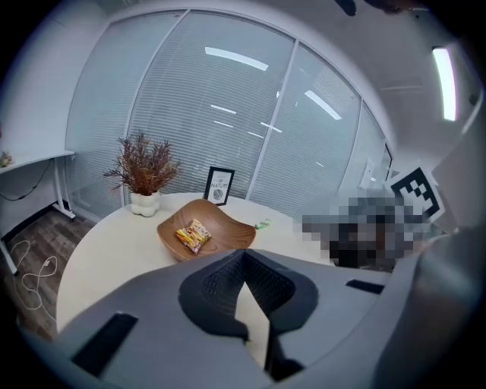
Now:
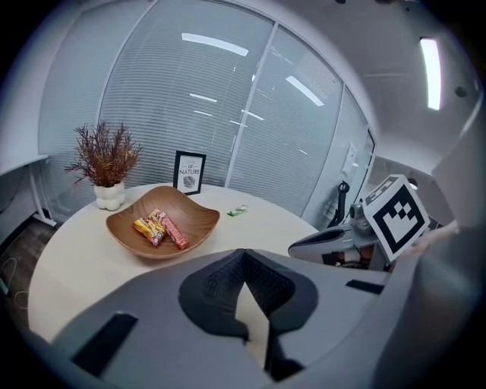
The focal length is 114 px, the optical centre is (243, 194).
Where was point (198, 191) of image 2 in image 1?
[224, 203]
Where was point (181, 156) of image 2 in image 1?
[214, 172]
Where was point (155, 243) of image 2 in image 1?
[195, 252]
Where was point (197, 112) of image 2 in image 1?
[224, 127]
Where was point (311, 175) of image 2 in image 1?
[330, 189]
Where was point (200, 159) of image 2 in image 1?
[230, 174]
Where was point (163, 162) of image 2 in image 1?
[190, 171]
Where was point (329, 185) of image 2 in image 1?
[347, 201]
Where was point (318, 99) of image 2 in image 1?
[336, 114]
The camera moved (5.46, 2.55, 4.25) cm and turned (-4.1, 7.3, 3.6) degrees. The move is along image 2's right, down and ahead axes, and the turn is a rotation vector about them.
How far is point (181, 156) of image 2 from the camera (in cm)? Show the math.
Match in image 1: (214, 172)
Lens distortion: too large to triangulate
Depth by eye ≈ 41.7 cm
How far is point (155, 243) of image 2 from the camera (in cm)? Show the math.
Match in image 1: (195, 252)
Lens distortion: too large to triangulate
Depth by eye ≈ 20.4 cm
